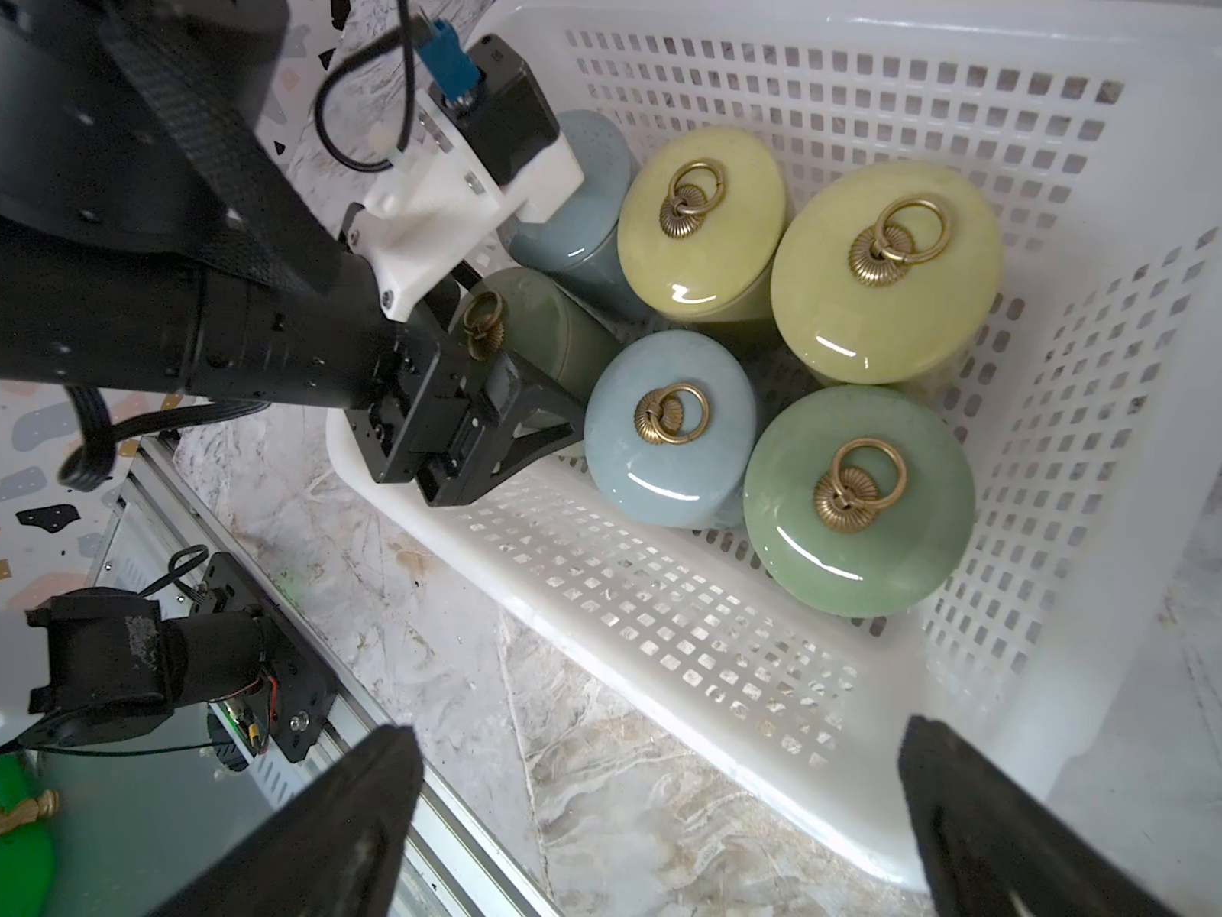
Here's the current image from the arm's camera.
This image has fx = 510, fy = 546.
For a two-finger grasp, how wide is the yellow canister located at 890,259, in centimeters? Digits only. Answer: 7.7
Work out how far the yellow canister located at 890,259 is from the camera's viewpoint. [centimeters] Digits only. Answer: 18.0
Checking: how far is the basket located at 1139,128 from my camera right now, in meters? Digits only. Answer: 0.175
